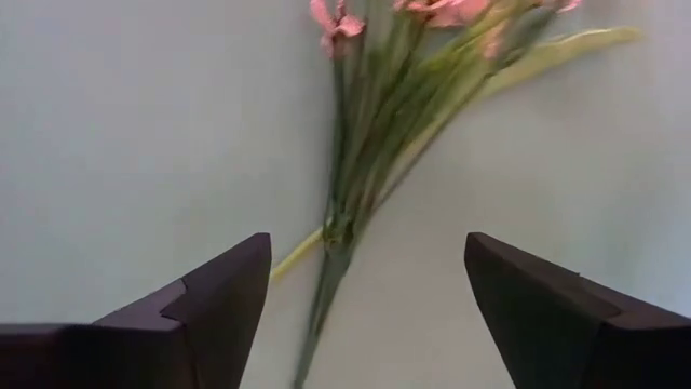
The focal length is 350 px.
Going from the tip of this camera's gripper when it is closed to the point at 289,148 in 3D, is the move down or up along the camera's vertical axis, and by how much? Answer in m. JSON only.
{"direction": "up", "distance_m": 0.041}

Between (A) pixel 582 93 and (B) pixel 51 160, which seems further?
(A) pixel 582 93

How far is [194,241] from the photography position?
0.184 metres

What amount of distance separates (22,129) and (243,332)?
6.69 inches

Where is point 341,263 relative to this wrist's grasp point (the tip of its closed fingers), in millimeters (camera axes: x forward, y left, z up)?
(84, 12, -20)

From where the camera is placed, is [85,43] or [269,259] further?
[85,43]

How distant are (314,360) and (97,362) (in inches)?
6.91

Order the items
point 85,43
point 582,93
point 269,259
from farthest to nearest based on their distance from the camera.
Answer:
point 582,93
point 85,43
point 269,259

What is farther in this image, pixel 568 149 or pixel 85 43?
pixel 568 149

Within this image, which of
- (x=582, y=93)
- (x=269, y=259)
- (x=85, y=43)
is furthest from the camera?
(x=582, y=93)

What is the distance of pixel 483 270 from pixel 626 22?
19.4 cm

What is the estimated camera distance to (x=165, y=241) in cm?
18.2

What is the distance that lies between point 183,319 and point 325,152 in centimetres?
13.6

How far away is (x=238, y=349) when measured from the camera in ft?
0.265

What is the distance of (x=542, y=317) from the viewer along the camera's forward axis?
73 millimetres

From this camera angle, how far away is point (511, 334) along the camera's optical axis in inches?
3.30

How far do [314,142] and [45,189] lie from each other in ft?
0.447

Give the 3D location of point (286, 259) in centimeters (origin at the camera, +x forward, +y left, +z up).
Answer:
(19.0, 3.1, -3.6)

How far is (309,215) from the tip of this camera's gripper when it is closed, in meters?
0.085

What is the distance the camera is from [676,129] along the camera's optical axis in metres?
0.204

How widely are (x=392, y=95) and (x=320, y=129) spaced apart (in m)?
0.041

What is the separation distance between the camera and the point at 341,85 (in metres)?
0.179

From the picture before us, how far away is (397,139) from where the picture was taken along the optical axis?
7.28 inches

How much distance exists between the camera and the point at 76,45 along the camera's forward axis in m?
0.167

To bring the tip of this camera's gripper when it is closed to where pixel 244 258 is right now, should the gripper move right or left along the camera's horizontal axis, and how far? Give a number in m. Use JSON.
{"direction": "left", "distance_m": 0.034}

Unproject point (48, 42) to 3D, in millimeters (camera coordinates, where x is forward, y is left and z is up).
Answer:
(166, 141, 71)

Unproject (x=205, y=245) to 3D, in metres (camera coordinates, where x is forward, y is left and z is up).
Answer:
(0.185, 0.073, -0.028)
